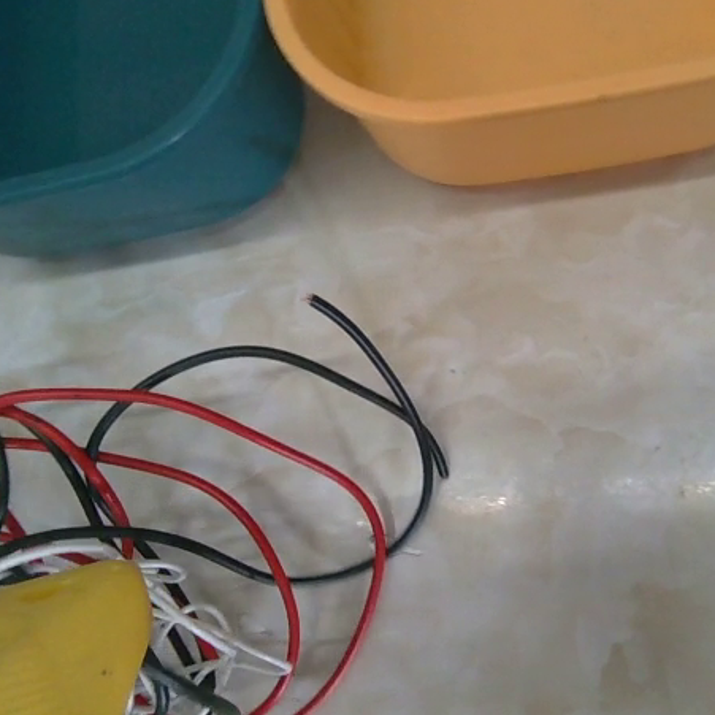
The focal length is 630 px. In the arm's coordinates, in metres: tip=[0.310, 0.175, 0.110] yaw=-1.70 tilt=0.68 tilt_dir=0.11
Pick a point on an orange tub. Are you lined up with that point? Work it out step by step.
Orange tub: pixel (485, 76)
Where the gripper would land if it went straight down: (515, 538)
Error right in the image ~ -0.005 m
Error up in the image ~ 0.157 m
Image right, in the arm's axes = (cos(yaw), sin(yaw)) = (cos(-1.70), sin(-1.70)) = (-0.129, -0.992)
Image up, in the arm's axes = (-sin(yaw), cos(yaw)) = (0.992, -0.129)
Move = error right * image right + error up * image up = -0.005 * (-0.129, -0.992) + 0.157 * (0.992, -0.129) = (0.156, -0.015) m
Target = tip + move = (0.310, 0.175) + (0.156, -0.015) = (0.466, 0.160) m
Length of the move = sqrt(0.156**2 + (-0.015)**2) = 0.157 m
Lined up (within 0.02 m)? 0.157 >= 0.02, so no
